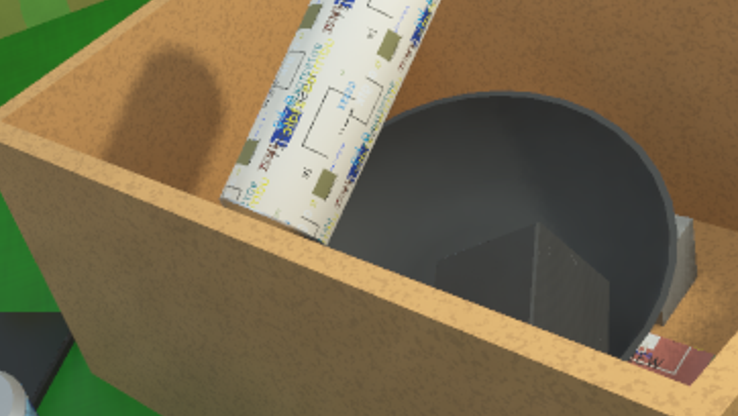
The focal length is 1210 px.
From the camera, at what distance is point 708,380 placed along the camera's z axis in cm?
34.6

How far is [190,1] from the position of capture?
638 millimetres

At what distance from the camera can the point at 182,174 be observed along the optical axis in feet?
2.182

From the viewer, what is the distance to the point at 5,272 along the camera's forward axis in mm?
767

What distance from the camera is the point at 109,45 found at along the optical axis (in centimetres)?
60.5

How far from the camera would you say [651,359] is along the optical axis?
0.524 m

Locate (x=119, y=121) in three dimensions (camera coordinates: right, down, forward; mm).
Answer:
(-130, -46, 622)

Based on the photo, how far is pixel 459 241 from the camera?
0.587 meters

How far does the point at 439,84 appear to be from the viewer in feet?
2.376

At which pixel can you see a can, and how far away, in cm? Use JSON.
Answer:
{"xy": [333, 90], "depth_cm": 52.8}
